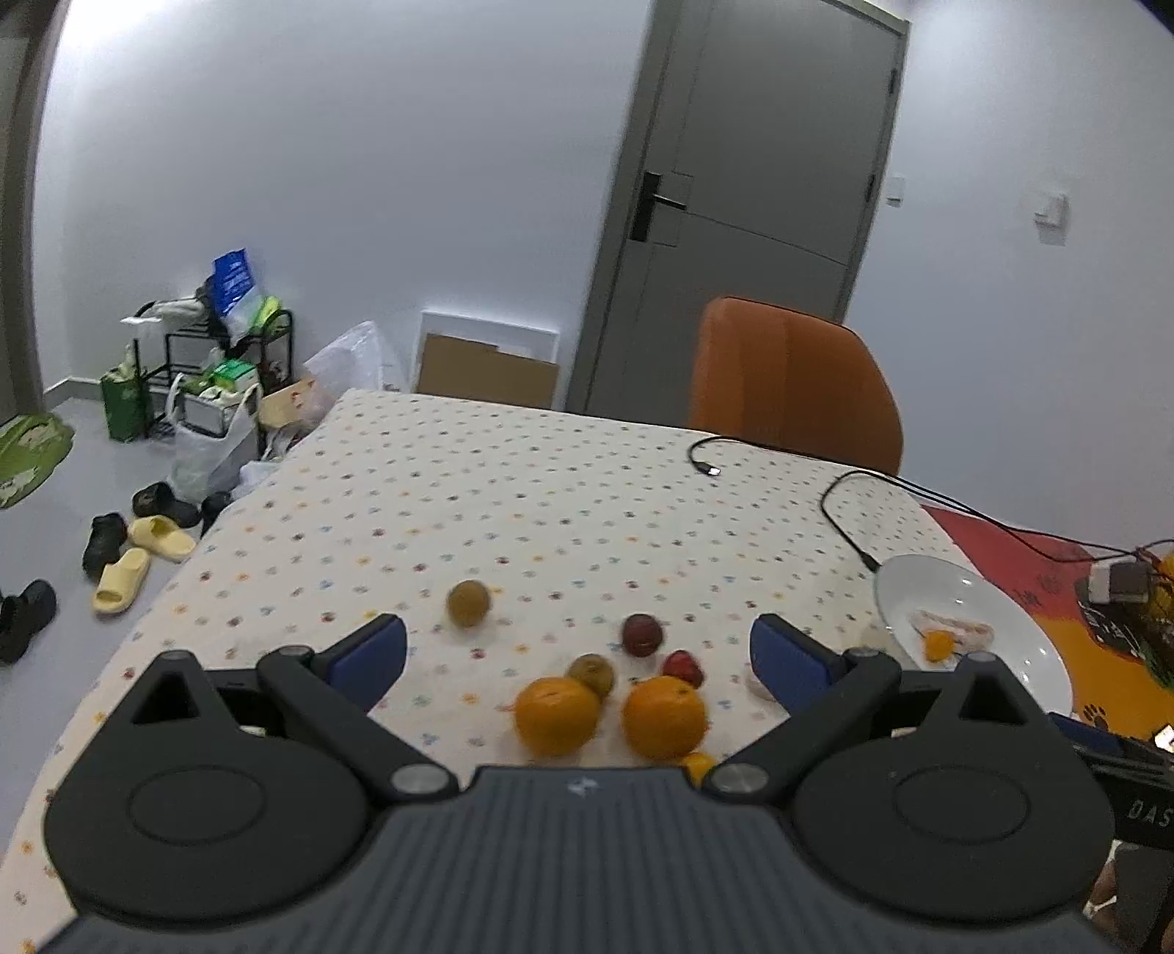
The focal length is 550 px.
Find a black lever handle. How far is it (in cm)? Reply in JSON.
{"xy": [650, 197], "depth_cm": 152.6}
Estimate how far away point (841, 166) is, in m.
1.457
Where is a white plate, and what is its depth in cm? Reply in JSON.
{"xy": [910, 584], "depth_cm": 39.3}
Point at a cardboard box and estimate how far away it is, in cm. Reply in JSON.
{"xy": [454, 365], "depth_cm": 171.1}
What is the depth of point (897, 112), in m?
1.316
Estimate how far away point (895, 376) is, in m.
1.411
